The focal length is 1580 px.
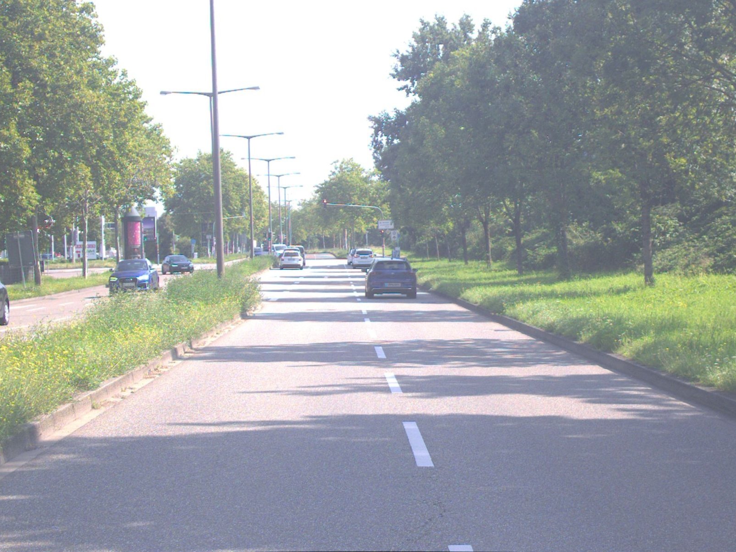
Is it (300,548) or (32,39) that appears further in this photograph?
(32,39)

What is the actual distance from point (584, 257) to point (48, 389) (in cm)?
5599

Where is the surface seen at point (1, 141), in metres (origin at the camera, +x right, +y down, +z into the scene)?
(-15.33, -5.58, 65.95)

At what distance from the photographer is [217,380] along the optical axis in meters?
18.9

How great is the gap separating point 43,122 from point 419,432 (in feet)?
175

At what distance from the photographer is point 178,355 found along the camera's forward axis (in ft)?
71.1

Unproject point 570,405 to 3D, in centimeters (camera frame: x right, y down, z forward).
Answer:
(204, 130, 1593)

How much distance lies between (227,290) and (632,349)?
15.3 meters

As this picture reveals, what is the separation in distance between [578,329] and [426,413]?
12007 millimetres

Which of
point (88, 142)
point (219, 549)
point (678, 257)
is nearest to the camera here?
point (219, 549)

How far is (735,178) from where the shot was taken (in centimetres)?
3982

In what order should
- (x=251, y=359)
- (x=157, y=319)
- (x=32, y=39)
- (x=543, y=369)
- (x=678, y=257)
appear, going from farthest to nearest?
(x=32, y=39) > (x=678, y=257) > (x=157, y=319) > (x=251, y=359) > (x=543, y=369)

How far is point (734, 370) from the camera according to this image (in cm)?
1644

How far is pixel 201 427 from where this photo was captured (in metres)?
13.8

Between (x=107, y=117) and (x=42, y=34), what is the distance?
6586mm

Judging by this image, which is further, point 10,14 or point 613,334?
point 10,14

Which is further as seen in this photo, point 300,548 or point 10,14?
point 10,14

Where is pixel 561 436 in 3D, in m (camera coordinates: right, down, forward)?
(1.60, 1.32, 13.05)

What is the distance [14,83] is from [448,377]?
44.3 meters

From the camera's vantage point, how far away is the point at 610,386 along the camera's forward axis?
1837cm

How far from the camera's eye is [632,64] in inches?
978

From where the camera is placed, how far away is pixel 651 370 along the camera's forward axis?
63.4 ft

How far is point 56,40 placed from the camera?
62633 mm
